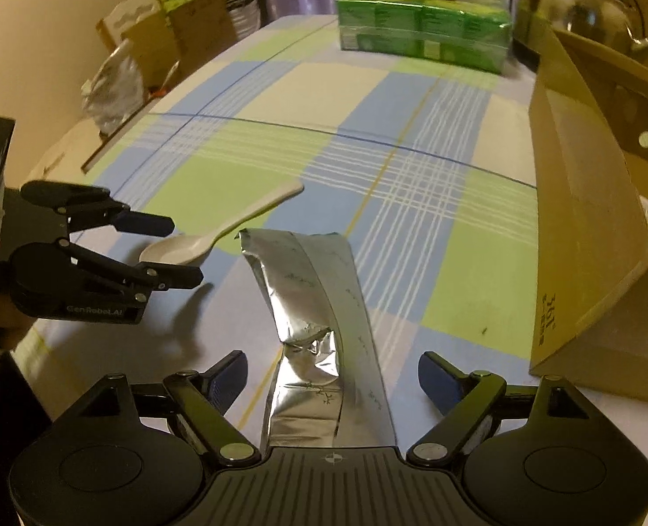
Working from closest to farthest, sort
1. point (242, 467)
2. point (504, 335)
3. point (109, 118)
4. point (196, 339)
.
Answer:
point (242, 467), point (504, 335), point (196, 339), point (109, 118)

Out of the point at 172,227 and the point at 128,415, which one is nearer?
the point at 128,415

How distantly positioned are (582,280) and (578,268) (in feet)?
0.039

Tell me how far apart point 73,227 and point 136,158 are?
0.757 ft

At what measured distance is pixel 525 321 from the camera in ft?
0.650

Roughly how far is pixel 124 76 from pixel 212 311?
1134mm

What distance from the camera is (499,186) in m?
0.269

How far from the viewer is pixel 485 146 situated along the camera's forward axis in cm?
30.1

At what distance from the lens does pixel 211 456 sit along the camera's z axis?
5.5cm

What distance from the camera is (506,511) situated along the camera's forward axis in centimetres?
3.4

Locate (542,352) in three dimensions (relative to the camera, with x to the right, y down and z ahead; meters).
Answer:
(0.133, 0.054, 0.163)

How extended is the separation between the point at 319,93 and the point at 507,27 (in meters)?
0.290

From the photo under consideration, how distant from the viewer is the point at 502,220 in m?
0.248

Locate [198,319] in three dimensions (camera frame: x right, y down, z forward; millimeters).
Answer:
(-95, 42, 234)

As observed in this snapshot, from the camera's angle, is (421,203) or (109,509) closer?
(109,509)

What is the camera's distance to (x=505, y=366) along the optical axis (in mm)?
184

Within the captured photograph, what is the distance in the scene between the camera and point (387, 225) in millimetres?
259

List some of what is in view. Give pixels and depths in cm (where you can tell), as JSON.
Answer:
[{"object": "plastic bag", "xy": [113, 87], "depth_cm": 86.8}, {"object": "metal kettle", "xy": [586, 7]}, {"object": "crumpled silver foil pouch", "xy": [320, 333]}, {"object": "cardboard box", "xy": [599, 218], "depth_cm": 12.0}]
